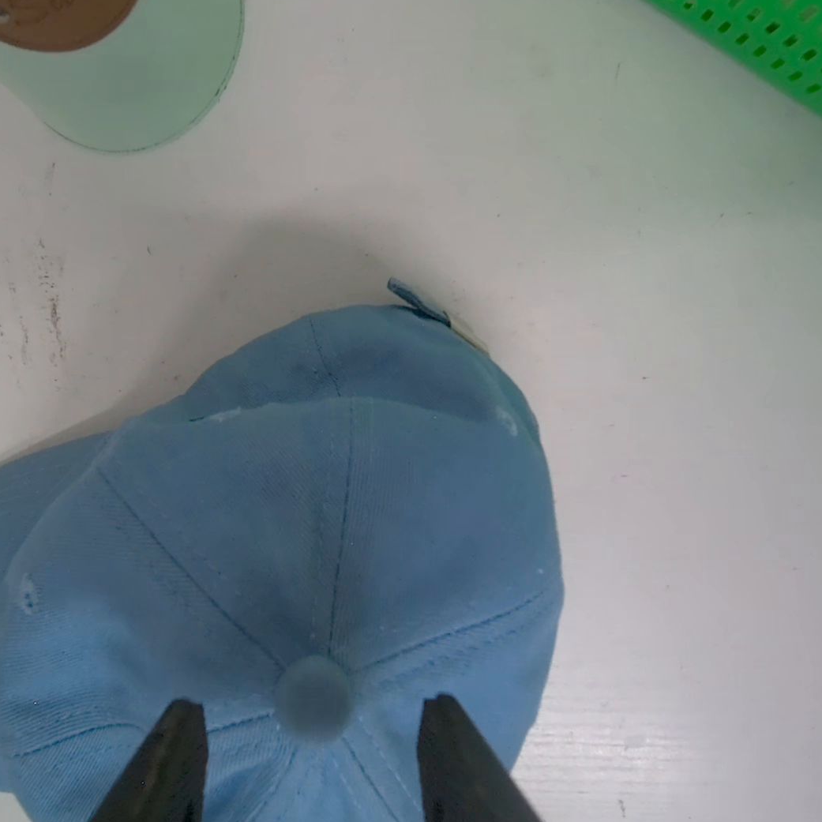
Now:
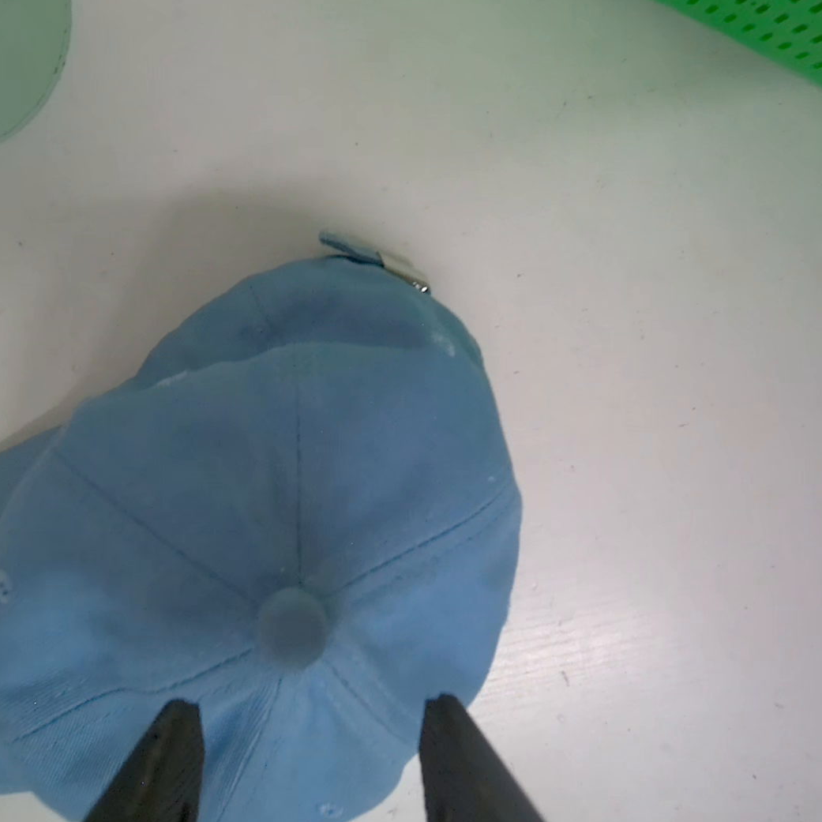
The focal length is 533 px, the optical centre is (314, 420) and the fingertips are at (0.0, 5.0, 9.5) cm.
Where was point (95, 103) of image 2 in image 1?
[244, 128]
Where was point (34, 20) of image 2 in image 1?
[209, 45]
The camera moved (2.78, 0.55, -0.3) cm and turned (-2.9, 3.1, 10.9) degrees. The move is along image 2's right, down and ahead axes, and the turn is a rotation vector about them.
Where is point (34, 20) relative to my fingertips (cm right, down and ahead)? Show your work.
Match in image 1: (209, 45)
Lens distortion: small, but non-square pixels can throw off triangulation
Depth ~ 19.8 cm
Right of the camera ~ -10.4 cm
Down from the camera ~ -14.0 cm
Offset = (right, down, depth) - fingertips = (-10.4, -14.0, 19.8) - (0.0, 5.0, 9.5) = (-10.4, -19.0, 10.3) cm
Is that point where the fingertips would close? no
